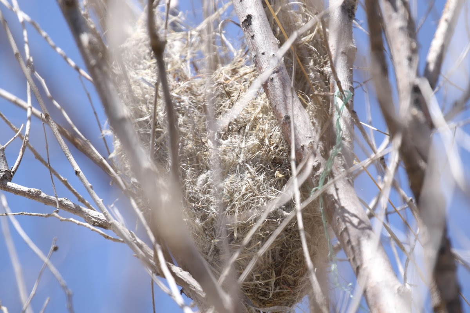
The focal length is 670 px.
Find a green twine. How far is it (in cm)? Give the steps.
Position in the image: (326, 174)
Opposite edges: (334, 283), (337, 91)
Apparent size = sqrt((337 - 334)^2 + (283 - 91)^2) = 192 px
True size: about 9.6 cm
Distance = focal length * true size / apparent size = 670 * 9.6 / 192 = 33.5 cm
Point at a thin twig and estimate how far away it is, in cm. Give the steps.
Position in the image: (49, 165)
Opposite edges: (40, 116), (58, 211)
Apparent size = sqrt((58 - 40)^2 + (211 - 116)^2) = 97 px
True size: about 5.2 cm
Distance = focal length * true size / apparent size = 670 * 5.2 / 97 = 35.9 cm
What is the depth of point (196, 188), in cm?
41.1
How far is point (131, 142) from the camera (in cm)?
23.8
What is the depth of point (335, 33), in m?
0.374
